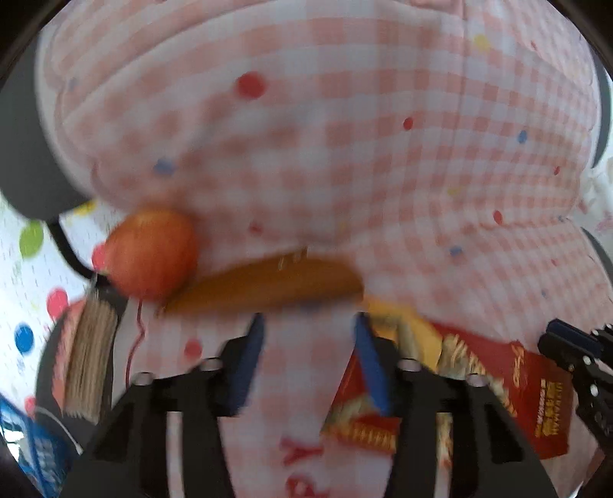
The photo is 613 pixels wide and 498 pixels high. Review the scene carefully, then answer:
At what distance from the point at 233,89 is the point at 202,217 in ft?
0.334

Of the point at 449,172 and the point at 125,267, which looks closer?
the point at 125,267

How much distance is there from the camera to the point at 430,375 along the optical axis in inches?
2.74

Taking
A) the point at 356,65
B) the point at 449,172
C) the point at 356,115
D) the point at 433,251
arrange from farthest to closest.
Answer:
the point at 433,251, the point at 449,172, the point at 356,115, the point at 356,65

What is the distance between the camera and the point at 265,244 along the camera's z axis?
7.44 inches

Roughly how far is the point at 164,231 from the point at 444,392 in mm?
178

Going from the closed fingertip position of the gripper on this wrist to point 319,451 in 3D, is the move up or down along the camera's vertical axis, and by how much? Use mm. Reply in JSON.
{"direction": "down", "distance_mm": 63}

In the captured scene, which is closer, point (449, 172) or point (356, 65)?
point (356, 65)

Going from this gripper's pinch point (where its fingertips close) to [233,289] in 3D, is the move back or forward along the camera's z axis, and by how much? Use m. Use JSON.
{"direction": "forward", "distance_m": 0.024}

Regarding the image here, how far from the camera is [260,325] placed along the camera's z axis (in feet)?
0.352

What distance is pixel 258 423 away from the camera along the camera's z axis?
105 millimetres

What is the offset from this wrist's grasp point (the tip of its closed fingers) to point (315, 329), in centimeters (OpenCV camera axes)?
(0.5, 0.5, 0.5)

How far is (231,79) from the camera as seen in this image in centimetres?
8.3

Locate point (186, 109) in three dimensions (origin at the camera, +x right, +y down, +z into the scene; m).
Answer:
(-0.063, -0.078, 0.092)

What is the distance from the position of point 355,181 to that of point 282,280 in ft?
0.258

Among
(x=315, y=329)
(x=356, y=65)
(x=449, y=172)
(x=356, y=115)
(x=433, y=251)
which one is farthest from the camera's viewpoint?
(x=433, y=251)

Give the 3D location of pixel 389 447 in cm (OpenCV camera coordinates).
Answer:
(4.0, 9.3, 8.5)

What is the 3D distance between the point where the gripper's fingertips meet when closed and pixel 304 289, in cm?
2.0

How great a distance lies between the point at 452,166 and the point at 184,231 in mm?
210

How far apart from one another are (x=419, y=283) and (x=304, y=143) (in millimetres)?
122

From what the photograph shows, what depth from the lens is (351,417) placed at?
9.9 centimetres

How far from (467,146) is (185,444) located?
22.5cm

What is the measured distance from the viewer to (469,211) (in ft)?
0.612

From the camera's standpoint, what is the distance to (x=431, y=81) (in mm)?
94

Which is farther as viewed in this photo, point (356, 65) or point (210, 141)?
point (210, 141)

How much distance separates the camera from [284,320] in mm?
141

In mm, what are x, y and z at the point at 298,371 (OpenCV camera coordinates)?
(-5, 61, 121)
